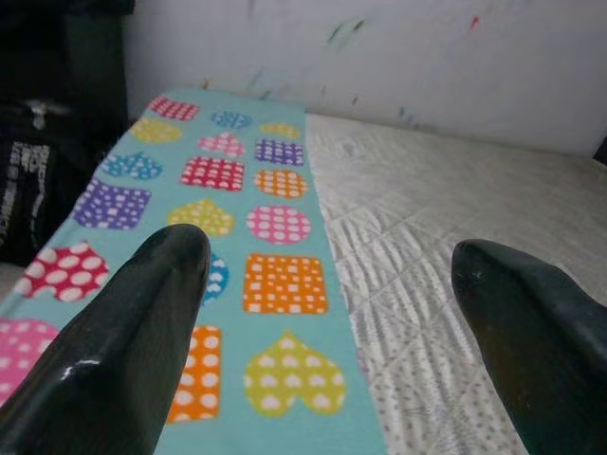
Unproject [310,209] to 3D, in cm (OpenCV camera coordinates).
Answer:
(1.4, -3.4, 84.8)

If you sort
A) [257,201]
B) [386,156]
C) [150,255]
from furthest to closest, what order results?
[386,156], [257,201], [150,255]

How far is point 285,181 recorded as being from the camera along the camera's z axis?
933 millimetres

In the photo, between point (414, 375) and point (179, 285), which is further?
point (414, 375)

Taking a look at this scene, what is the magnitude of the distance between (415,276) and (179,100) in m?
0.921

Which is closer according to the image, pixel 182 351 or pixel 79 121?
pixel 182 351

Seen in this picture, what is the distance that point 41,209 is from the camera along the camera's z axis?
40.14 inches

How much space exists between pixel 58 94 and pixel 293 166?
0.637 meters

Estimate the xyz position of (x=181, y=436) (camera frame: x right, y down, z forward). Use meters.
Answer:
(-0.132, 0.228, 0.409)

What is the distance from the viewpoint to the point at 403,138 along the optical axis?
136.1cm

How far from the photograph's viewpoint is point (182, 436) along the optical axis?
0.409 m

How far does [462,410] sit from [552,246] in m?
0.598

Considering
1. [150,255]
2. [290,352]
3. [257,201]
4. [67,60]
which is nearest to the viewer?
[150,255]

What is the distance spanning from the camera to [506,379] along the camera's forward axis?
7.8 cm

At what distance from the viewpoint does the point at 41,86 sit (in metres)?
0.973

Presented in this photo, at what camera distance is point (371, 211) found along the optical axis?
0.891 meters

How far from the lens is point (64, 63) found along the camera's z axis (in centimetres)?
94.5

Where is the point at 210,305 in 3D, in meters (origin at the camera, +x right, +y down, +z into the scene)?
(-0.141, 0.121, 0.573)

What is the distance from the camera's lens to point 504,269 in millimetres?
77

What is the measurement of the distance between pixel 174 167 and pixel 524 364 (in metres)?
0.897

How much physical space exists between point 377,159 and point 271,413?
866 mm

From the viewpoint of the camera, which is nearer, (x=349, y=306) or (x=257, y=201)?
(x=349, y=306)

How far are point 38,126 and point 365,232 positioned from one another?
91.9cm
